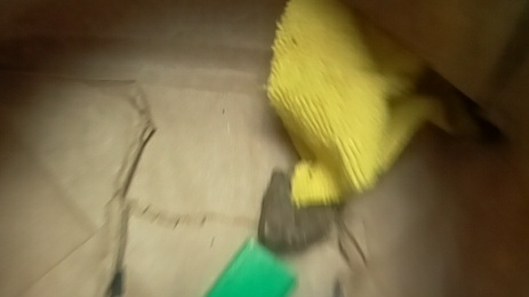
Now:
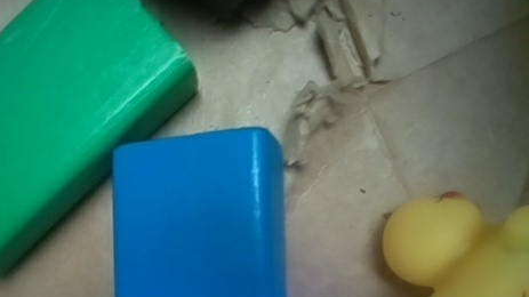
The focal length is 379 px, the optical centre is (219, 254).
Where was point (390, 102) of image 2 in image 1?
[377, 271]
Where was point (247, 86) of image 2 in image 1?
[315, 276]
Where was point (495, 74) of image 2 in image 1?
[422, 247]
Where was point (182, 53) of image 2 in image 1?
[293, 277]
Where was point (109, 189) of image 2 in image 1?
out of view
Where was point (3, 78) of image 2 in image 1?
out of view
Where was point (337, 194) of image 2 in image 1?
out of view
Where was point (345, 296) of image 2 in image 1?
out of view
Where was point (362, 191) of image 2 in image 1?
out of view
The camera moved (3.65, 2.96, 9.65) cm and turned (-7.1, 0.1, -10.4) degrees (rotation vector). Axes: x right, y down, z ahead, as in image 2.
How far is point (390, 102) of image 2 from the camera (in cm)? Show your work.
Match in image 1: (377, 271)
Lens distortion: small
Corrected for the turn = (377, 271) rotated by (7.1, -0.1, 10.4) degrees = (374, 252)
Disparity in y = 252 - 102 = 150 px
Pixels from centre = 252 - 254 = -2 px
Depth = (focal length × move down - pixels from centre × move ahead) / disparity = (379 × 2.96 - (-2) × 9.65) / 150 = (1121.84 - (-19.3)) / 150 = 1141.14 / 150 = 7.6 cm
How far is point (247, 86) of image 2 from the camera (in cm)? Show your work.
Match in image 1: (315, 276)
Lens distortion: small
Corrected for the turn = (315, 276) rotated by (7.1, -0.1, 10.4) degrees = (313, 246)
Disparity in y = 246 - 86 = 160 px
Pixels from centre = 246 - 254 = -8 px
Depth = (focal length × move down - pixels from centre × move ahead) / disparity = (379 × 2.96 - (-8) × 9.65) / 160 = (1121.84 - (-77.2)) / 160 = 1199.04 / 160 = 7.5 cm
